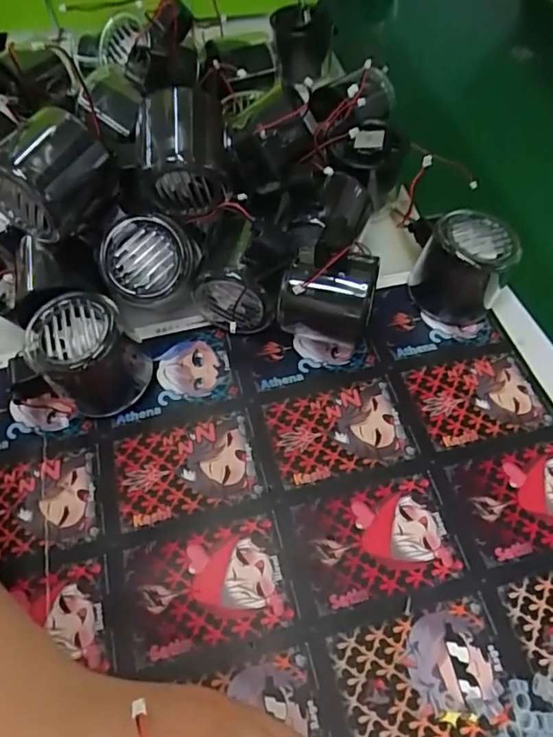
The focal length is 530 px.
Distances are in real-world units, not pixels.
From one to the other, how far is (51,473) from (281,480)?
134 millimetres

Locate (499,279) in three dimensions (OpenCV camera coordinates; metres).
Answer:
(0.145, -0.058, 0.342)

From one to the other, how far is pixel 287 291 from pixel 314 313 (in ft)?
0.072

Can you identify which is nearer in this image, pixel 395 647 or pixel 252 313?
pixel 395 647

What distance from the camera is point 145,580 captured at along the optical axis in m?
0.271

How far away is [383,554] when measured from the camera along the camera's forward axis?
28.0 cm

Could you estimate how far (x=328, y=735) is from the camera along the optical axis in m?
0.241

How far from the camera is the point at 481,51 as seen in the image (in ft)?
2.615

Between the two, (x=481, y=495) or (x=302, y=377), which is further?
(x=302, y=377)

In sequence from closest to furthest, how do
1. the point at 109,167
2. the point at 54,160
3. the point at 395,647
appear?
the point at 395,647
the point at 54,160
the point at 109,167

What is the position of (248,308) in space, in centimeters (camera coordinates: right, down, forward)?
(-1.8, -3.8, 33.4)

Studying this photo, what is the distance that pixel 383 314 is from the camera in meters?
0.368

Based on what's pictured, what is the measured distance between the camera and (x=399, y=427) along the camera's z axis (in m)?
0.319

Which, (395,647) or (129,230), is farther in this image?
(129,230)

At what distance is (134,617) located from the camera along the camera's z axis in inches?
10.40

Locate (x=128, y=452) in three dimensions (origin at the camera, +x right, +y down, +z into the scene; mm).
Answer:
(-88, 50, 313)

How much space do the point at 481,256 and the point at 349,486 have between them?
16.3 cm

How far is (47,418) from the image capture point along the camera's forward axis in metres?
0.324

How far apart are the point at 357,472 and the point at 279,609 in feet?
0.279

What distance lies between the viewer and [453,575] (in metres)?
0.275

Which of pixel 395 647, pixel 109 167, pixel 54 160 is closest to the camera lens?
pixel 395 647

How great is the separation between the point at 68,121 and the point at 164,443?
0.192 m

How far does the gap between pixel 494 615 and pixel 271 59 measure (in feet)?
1.725
